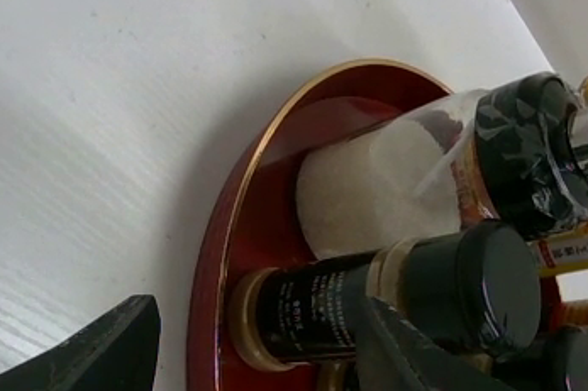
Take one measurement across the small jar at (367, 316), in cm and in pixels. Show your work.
Physical size: about 10.7 cm
Opposite edges: (234, 345), (537, 280)
Apparent size = sqrt((537 - 234)^2 + (345 - 280)^2) = 310 px
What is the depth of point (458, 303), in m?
0.179
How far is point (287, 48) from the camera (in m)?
0.310
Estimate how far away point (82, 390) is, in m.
0.097
